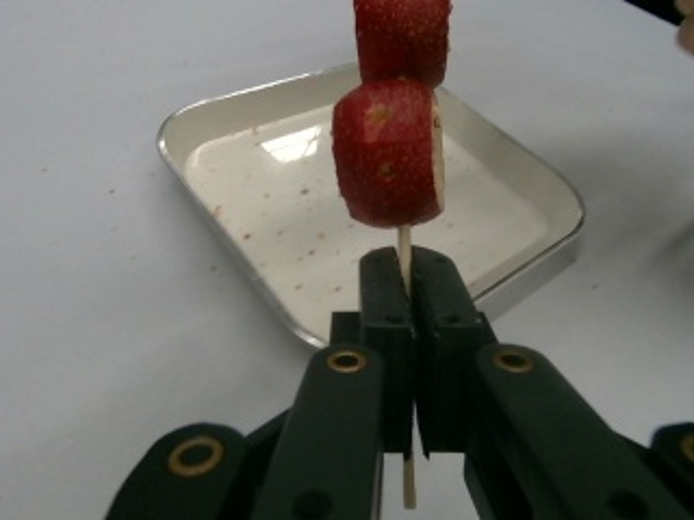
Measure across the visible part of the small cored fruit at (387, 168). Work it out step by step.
Physical size ≈ 2.6 cm
Opposite edges: (384, 80), (390, 226)
Size in pixels = sqrt((390 - 384)^2 + (226 - 80)^2) = 146 px
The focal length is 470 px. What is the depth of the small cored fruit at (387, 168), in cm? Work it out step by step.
Distance from the camera = focal length * physical size / size in pixels = 470 * 2.6 / 146 = 8.4 cm
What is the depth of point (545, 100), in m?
0.305
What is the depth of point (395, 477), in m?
0.141
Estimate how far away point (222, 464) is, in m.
0.056
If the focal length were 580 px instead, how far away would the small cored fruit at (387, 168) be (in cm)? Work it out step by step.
Distance from the camera = focal length * physical size / size in pixels = 580 * 2.6 / 146 = 10.3 cm
